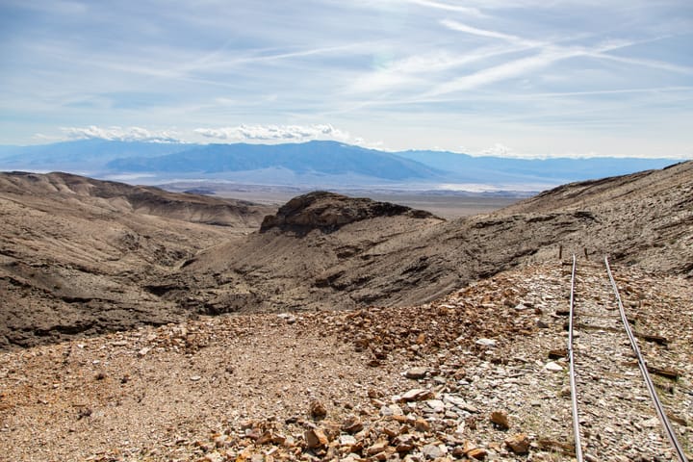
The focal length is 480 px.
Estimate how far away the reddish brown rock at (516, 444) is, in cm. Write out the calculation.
Edges: (505, 443), (530, 443)
True size: about 25.4 cm
Apparent size = 530 - 505 = 25 px
Distance = focal length * true size / apparent size = 480 * 25.4 / 25 = 487.7 cm
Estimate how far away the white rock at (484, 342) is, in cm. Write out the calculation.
Edges: (475, 341), (496, 342)
True size: about 32.8 cm
Apparent size = sqrt((496 - 475)^2 + (342 - 341)^2) = 21 px
Distance = focal length * true size / apparent size = 480 * 32.8 / 21 = 749.7 cm
